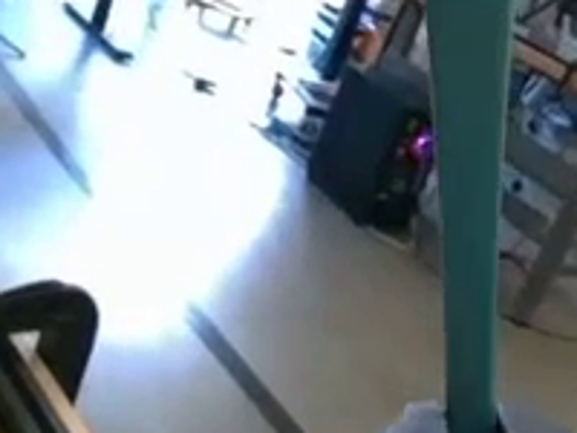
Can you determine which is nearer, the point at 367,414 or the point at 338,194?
the point at 367,414

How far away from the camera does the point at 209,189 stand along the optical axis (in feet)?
11.16

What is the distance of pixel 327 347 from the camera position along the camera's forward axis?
8.495 ft

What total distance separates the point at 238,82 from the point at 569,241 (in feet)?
6.44

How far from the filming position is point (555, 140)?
12.170 feet

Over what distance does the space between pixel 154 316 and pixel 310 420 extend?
50.3 cm

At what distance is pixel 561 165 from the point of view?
3230mm

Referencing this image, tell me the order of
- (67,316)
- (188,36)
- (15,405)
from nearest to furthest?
(15,405) < (67,316) < (188,36)

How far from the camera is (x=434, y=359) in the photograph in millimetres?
2730

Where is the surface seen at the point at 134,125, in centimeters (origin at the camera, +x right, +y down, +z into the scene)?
(-57.9, -34.4, 375.0)

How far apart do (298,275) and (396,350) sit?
432 mm

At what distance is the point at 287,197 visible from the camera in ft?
11.74

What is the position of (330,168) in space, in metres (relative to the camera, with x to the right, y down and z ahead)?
(0.173, -0.184, 3.732)

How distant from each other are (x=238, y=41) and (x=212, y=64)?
10.58 inches

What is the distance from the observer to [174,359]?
2.27 m

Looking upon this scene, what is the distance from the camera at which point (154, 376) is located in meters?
2.18

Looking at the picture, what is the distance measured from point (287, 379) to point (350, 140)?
1.51 m

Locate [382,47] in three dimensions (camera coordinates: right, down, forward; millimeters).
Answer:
(393, -688, 3906)

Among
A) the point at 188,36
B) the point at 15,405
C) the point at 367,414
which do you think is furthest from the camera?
the point at 188,36

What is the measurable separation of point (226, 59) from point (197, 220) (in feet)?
5.93

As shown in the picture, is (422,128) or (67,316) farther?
(422,128)

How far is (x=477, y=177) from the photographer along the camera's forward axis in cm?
8.6
